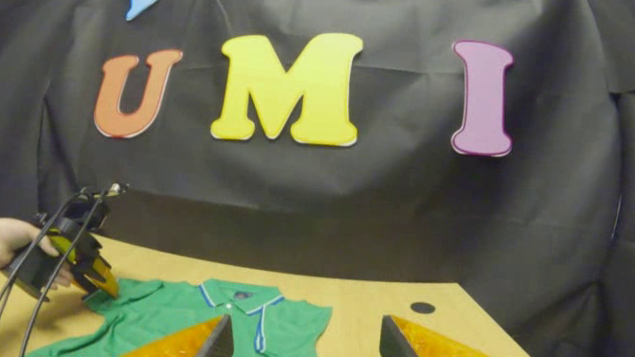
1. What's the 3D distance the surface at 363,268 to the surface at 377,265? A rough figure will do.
4 centimetres
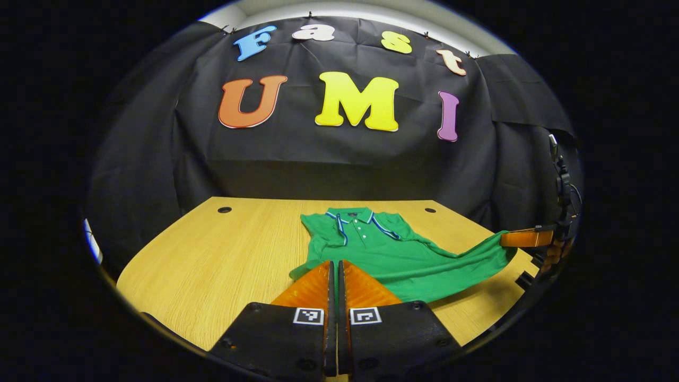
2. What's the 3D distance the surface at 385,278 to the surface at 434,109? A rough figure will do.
82 centimetres
